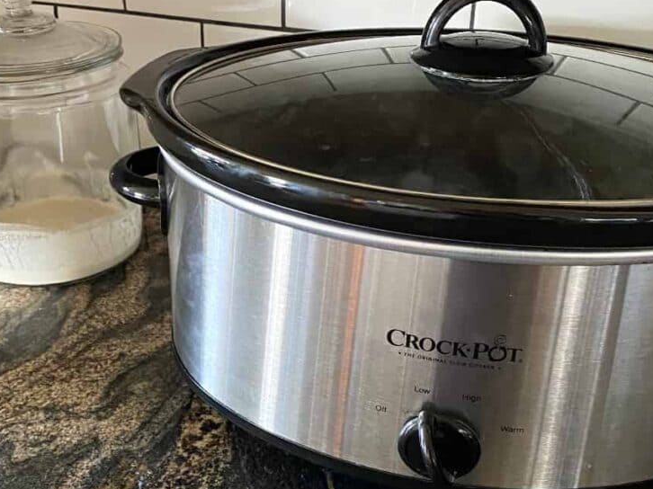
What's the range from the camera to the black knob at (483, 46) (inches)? 32.5
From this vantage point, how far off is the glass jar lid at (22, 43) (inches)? 40.3
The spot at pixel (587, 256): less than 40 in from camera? yes
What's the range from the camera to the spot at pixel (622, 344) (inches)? 29.1
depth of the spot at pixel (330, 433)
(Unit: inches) 31.2
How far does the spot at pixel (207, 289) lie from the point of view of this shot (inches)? 32.0
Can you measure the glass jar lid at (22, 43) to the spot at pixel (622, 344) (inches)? 20.4
